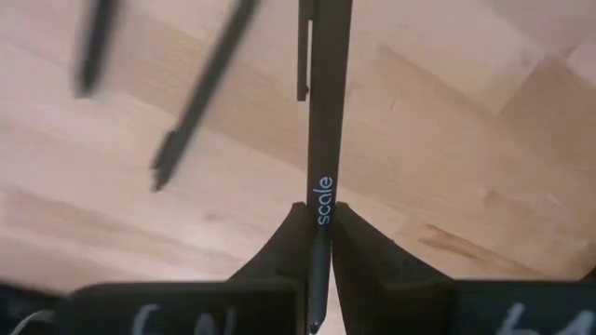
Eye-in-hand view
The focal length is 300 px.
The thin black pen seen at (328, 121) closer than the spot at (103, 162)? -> Yes.
